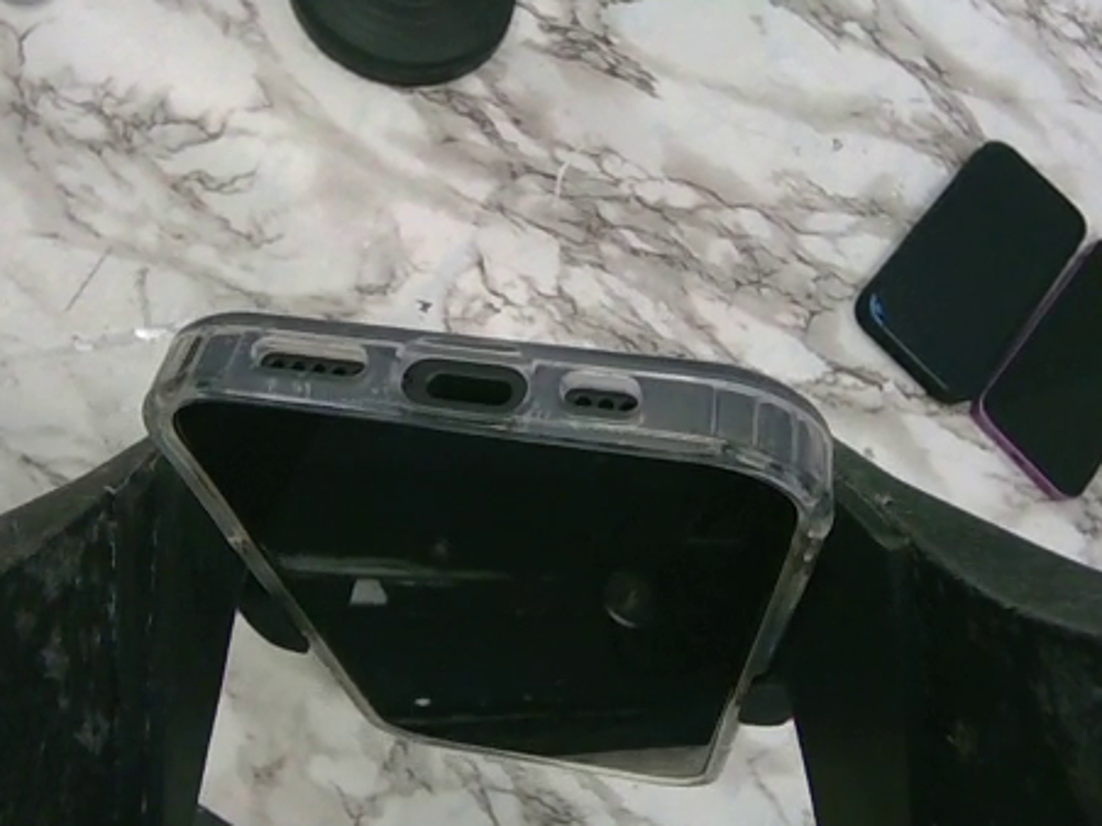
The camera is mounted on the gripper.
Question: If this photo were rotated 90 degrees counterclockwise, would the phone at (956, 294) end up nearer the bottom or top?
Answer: top

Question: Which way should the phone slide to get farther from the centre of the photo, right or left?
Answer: right

